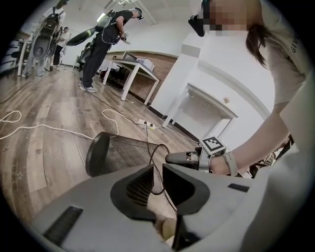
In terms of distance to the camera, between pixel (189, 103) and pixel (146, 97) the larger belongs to pixel (146, 97).
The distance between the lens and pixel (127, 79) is 7.1 ft.
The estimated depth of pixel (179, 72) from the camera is 4.3 ft.
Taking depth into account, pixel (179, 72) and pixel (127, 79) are 6.0 ft apart.
